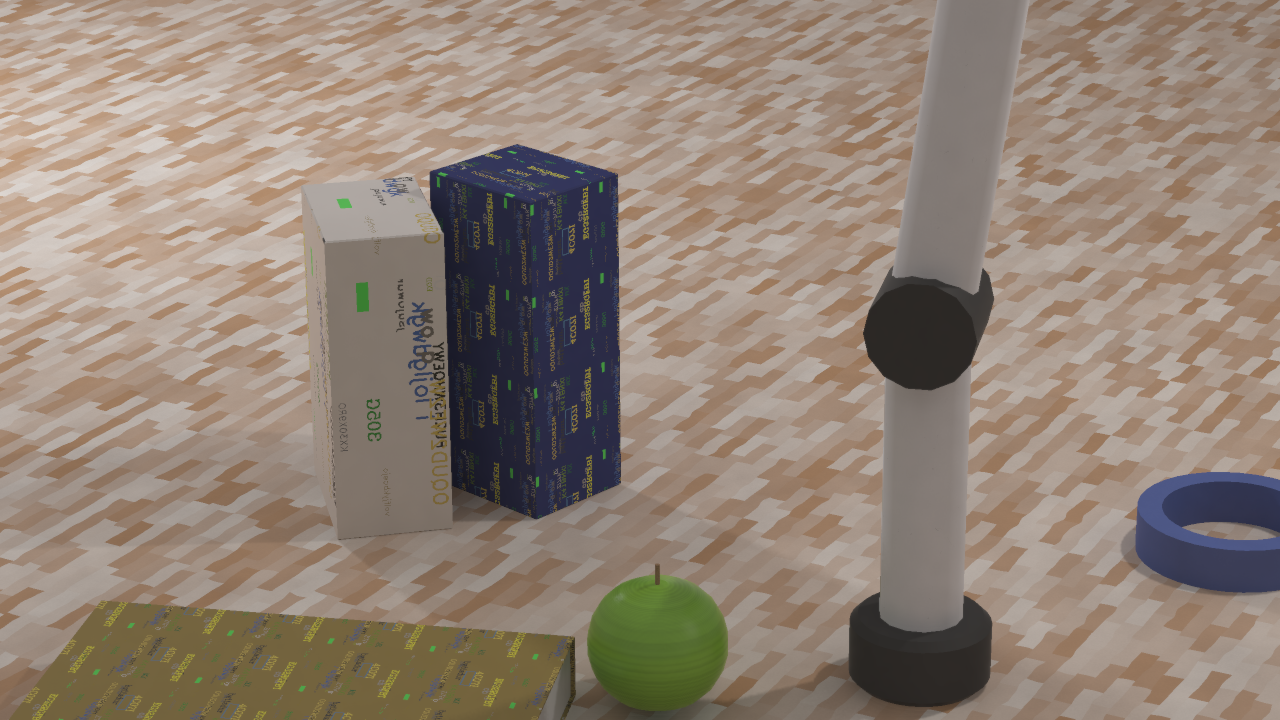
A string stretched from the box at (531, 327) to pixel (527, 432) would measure 6 cm.
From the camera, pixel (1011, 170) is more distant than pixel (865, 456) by 49 cm.
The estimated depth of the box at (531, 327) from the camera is 170 cm.
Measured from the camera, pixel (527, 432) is 173 cm away.
